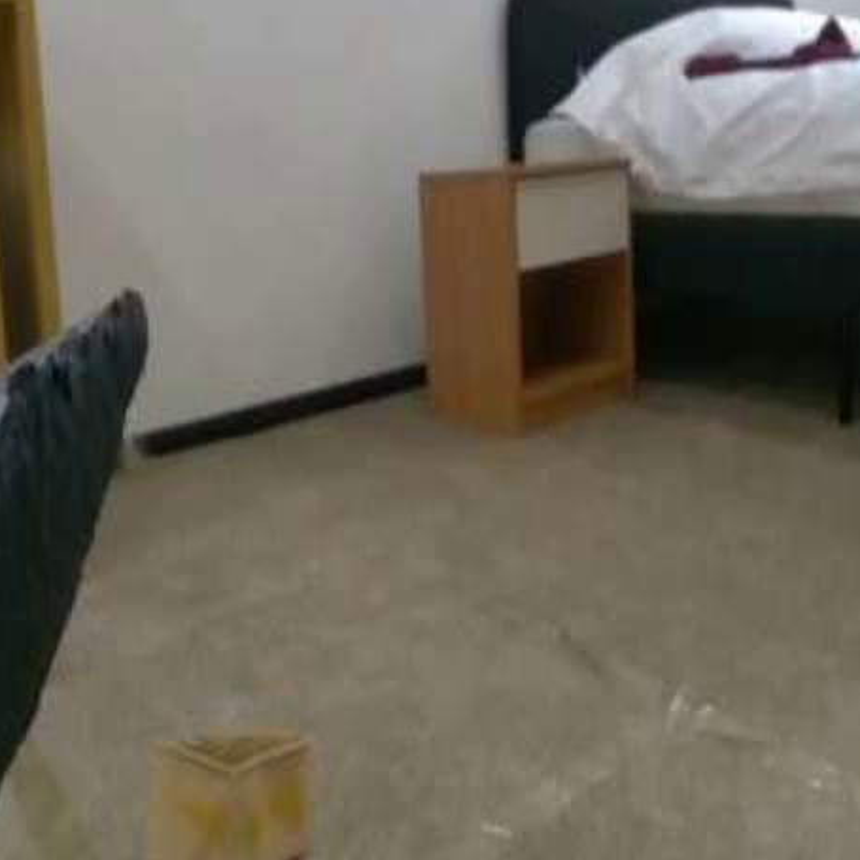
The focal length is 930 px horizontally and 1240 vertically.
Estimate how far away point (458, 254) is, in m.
2.11
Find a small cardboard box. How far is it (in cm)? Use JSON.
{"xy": [231, 809], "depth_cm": 81.1}
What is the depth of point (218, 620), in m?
1.30
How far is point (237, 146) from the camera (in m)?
2.16
